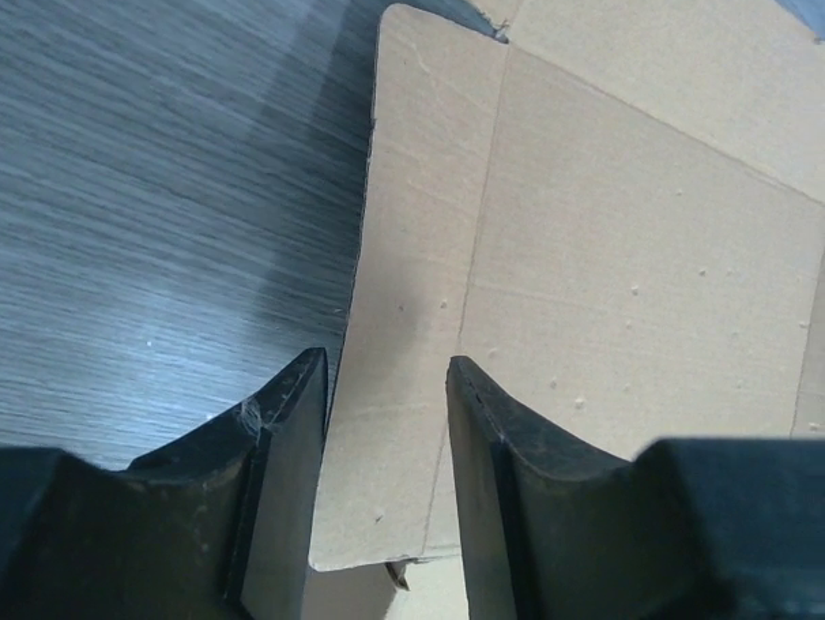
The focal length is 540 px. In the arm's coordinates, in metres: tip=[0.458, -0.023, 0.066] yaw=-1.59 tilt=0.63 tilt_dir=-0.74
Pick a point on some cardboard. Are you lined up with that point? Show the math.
Cardboard: at (594, 221)
Spot straight below the gripper: (341, 310)
Error right in the picture ≈ 0.110 m
Error up in the picture ≈ 0.017 m
Picture right, in the arm's axes = (cos(yaw), sin(yaw)) = (cos(-1.59), sin(-1.59)) = (-0.019, -1.000)
Picture up, in the arm's axes = (-sin(yaw), cos(yaw)) = (1.000, -0.019)
Move = error right × picture right + error up × picture up = 0.110 × (-0.019, -1.000) + 0.017 × (1.000, -0.019) = (0.015, -0.110) m
Target = tip + move = (0.458, -0.023) + (0.015, -0.110) = (0.473, -0.133) m
Distance to move = √(0.015² + (-0.110)²) = 0.111 m
Lined up (within 0.02 m)? 0.111 ≥ 0.02, so no
